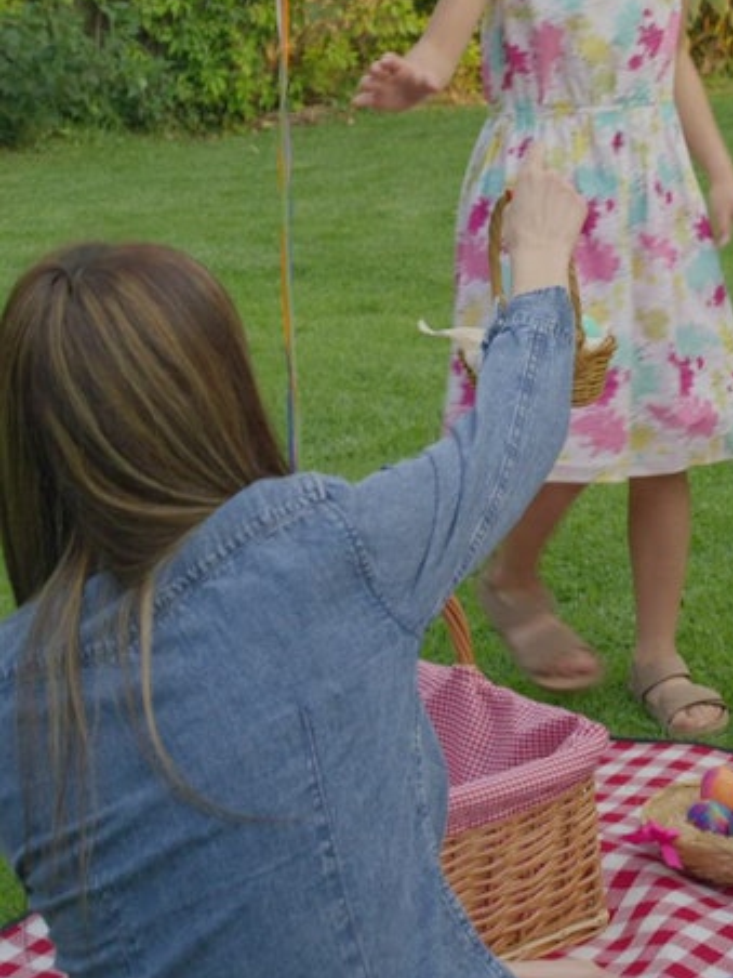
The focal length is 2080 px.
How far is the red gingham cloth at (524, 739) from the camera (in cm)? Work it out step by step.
Endpoints: (435, 735), (608, 736)
Actual span ≈ 21.8 cm
Apparent span = sqrt((608 - 435)^2 + (736 - 735)^2) = 173 px
Distance = focal length * actual span / apparent span = 2080 * 21.8 / 173 = 262.1 cm
